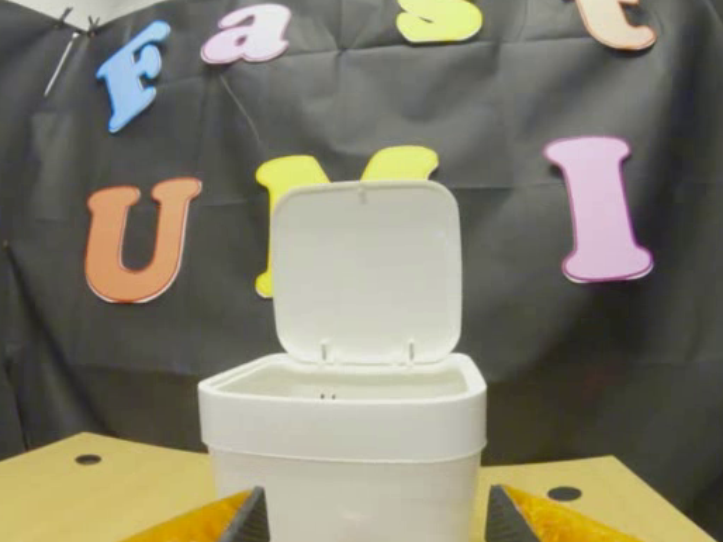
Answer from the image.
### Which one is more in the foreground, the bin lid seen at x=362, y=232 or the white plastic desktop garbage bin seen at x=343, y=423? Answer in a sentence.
When the bin lid seen at x=362, y=232 and the white plastic desktop garbage bin seen at x=343, y=423 are compared by distance to the camera, the closer is the white plastic desktop garbage bin.

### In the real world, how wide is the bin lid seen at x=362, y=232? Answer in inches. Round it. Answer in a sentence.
The true width of the bin lid seen at x=362, y=232 is 7 inches.

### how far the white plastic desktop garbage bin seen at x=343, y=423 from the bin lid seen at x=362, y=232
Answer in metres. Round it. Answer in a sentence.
The actual distance between the white plastic desktop garbage bin seen at x=343, y=423 and the bin lid seen at x=362, y=232 is close to 0.24 metres.

